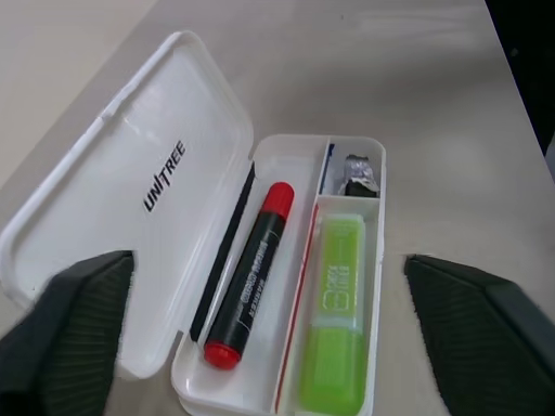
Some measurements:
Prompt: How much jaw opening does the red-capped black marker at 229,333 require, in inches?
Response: 0.7 inches or so.

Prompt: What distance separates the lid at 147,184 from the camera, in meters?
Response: Roughly 0.202 meters.

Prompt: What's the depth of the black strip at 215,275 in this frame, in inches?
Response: Around 9.6 inches.

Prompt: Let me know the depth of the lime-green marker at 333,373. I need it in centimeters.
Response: Close to 19.3 centimeters.

